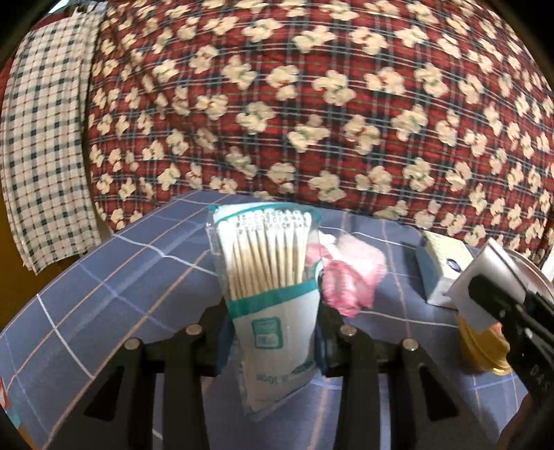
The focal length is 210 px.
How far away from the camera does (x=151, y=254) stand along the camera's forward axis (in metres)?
0.266

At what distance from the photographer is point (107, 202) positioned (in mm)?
589

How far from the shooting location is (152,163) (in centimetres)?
52.8

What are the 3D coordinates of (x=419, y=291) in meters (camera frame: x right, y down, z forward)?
(0.208, 0.077, 0.236)

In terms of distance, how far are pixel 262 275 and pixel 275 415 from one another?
0.375ft

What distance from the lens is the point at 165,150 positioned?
504 millimetres

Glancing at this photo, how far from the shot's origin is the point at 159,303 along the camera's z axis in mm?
197

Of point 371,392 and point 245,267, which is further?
point 245,267

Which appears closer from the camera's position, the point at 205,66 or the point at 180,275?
the point at 180,275

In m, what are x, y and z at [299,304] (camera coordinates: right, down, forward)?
(0.012, 0.029, 0.087)

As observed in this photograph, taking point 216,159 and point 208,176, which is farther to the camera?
point 208,176

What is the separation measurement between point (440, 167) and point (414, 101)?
0.481 feet

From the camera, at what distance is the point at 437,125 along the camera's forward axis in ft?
0.904

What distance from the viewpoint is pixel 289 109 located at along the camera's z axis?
35.1cm

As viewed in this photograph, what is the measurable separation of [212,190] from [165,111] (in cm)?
25.7

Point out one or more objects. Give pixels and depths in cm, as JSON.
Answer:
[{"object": "swab pack", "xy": [268, 277], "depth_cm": 9.5}]

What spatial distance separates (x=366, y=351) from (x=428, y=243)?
0.948 ft

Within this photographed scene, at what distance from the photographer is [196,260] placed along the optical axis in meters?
0.269
